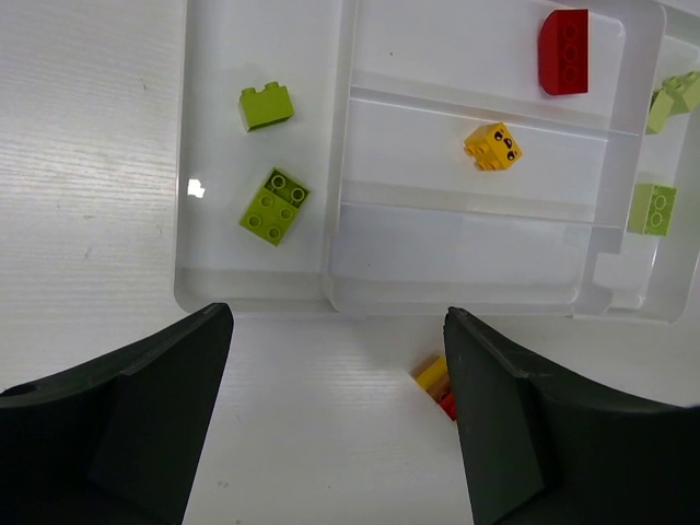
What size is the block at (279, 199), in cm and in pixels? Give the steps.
Actual size ≈ 4.7 cm
Endpoints: (258, 235), (292, 179)
Apparent size = √((292 - 258)² + (235 - 179)²) = 66 px
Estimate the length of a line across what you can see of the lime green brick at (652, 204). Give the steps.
Actual size ≈ 4.7 cm
Endpoints: (647, 234), (656, 185)
Apparent size = √((656 - 647)² + (234 - 185)²) = 50 px
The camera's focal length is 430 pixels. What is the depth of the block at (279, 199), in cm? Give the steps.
Distance from the camera = focal length · actual size / apparent size = 430 · 4.7 / 66 = 30.6 cm
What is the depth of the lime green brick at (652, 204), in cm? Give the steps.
Distance from the camera = focal length · actual size / apparent size = 430 · 4.7 / 50 = 40.4 cm
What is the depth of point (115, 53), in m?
0.274
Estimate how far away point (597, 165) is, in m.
0.395
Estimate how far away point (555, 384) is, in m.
0.079
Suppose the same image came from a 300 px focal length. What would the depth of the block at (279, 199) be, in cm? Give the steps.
Distance from the camera = focal length · actual size / apparent size = 300 · 4.7 / 66 = 21.4 cm
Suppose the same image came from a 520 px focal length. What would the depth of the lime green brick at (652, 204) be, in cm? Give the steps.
Distance from the camera = focal length · actual size / apparent size = 520 · 4.7 / 50 = 48.9 cm
